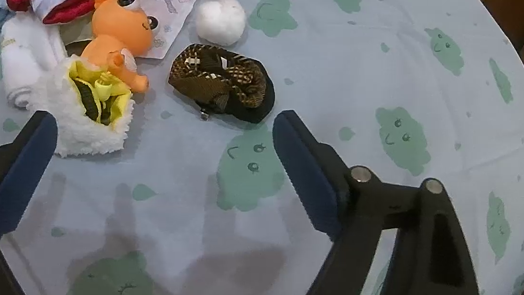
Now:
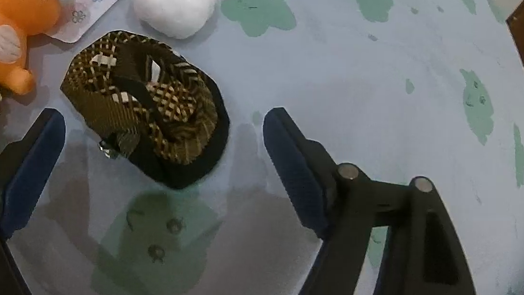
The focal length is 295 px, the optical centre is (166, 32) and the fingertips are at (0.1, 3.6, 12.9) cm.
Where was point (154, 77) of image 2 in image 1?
[224, 65]
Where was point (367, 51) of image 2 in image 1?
[350, 33]
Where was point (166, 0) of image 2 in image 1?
[219, 21]
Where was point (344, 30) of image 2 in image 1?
[331, 22]
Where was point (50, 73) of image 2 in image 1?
[152, 80]
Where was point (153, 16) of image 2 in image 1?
[212, 32]
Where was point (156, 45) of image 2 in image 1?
[218, 49]
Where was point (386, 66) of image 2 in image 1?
[364, 38]
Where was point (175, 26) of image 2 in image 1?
[227, 36]
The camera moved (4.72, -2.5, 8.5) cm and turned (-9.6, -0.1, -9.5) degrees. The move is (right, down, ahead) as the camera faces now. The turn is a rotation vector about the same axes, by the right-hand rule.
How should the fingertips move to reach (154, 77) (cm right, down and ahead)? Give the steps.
Match in image 1: (224, 65)
Lens distortion: small
Corrected for the turn = (224, 65) rotated by (9.6, 0.1, 9.5) degrees = (222, 25)
Shift in x = 222 - 154 = 68 px
Pixels from centre = 222 - 166 = 56 px
Depth = (focal length * move right - pixels from centre * move ahead) / shift = (295 * 4.72 - 56 * 8.5) / 68 = (1392.4 - 476) / 68 = 916.4 / 68 = 13.5 cm
Right of the camera = (x - centre x) * depth / focal length = (154 - 166) * 13.5 / 295 = -0.5 cm
Down from the camera = (y - centre y) * depth / focal length = (77 - 32) * 13.5 / 295 = 2.1 cm
Offset = (right, down, depth) - fingertips = (-0.5, 2.1, 13.5) - (0.1, 3.6, 12.9) = (-0.6, -1.5, 0.6) cm
Between the fingers? maybe
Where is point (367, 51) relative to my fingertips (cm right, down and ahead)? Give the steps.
Match in image 1: (350, 33)
Lens distortion: large, but it mostly cancels out here
Corrected for the turn = (350, 33) rotated by (9.6, 0.1, 9.5) degrees = (353, 14)
Shift in y = 14 - 51 = -37 px
Pixels from centre = 14 - 32 = -18 px
Depth = (focal length * move down - pixels from centre * move ahead) / shift = (295 * (-2.5) - (-18) * 8.5) / (-37) = (-737.5 - (-153)) / (-37) = -584.5 / (-37) = 15.8 cm
Right of the camera ≈ 13.0 cm
Down from the camera ≈ 1.3 cm
Offset = (right, down, depth) - fingertips = (13.0, 1.3, 15.8) - (0.1, 3.6, 12.9) = (12.9, -2.3, 2.9) cm
Between the fingers? no
